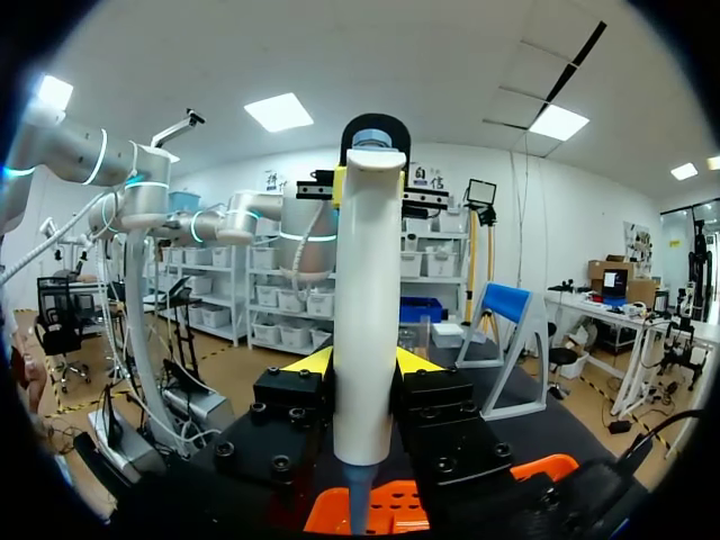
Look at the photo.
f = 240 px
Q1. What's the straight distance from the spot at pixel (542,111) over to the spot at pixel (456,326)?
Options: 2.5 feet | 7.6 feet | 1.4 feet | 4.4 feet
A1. 7.6 feet

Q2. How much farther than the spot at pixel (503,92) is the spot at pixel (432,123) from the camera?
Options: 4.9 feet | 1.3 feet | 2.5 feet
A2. 2.5 feet

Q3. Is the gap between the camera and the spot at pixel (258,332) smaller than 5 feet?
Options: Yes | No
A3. No

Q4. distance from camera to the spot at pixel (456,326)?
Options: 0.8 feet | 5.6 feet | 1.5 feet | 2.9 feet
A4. 2.9 feet

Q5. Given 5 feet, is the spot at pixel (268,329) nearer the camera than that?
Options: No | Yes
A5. No

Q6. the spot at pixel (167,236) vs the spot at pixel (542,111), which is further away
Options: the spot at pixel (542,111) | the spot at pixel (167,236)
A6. the spot at pixel (542,111)

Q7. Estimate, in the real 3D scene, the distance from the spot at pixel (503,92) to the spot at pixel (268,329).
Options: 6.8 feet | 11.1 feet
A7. 11.1 feet

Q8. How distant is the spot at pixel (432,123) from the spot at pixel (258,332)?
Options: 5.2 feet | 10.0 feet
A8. 10.0 feet

